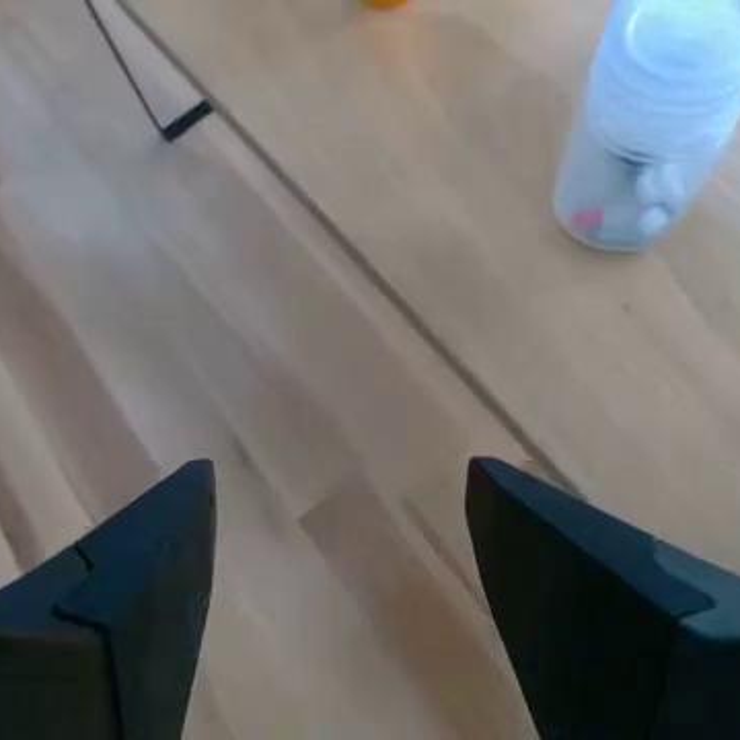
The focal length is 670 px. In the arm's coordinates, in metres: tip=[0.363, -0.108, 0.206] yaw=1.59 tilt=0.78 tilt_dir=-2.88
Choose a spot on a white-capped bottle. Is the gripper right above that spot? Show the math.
White-capped bottle: at (656, 114)
Where the gripper would land: (420, 587)
Gap right in the picture ~ 0.066 m
Gap up in the picture ~ 0.079 m
Picture right, in the arm's axes = (cos(yaw), sin(yaw)) = (cos(1.59), sin(1.59)) = (-0.019, 1.000)
Picture up, in the arm's axes = (-sin(yaw), cos(yaw)) = (-1.000, -0.019)
Move = gap right * picture right + gap up * picture up = 0.066 * (-0.019, 1.000) + 0.079 * (-1.000, -0.019) = (-0.080, 0.064) m
New position = tip + move = (0.363, -0.108) + (-0.080, 0.064) = (0.283, -0.044) m
Length of the move = sqrt((-0.080)**2 + 0.064**2) = 0.102 m
Lined up (within 0.02 m)? 0.102 >= 0.02, so no
